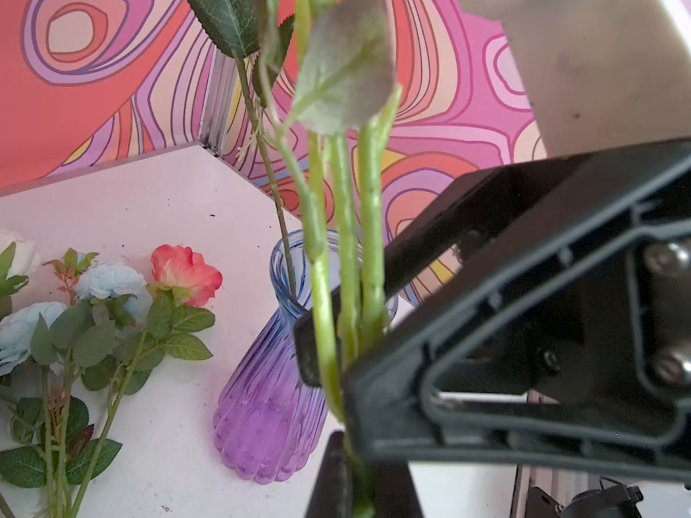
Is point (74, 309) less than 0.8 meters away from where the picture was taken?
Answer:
Yes.
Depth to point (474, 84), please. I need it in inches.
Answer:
21.8 inches.
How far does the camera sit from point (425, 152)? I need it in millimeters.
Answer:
628 millimeters, roughly.
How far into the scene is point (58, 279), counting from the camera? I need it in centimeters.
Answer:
Close to 46.9 centimeters.
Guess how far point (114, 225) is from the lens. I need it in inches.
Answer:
It's 21.8 inches away.
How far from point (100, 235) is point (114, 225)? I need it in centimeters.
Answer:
~2.7 centimeters
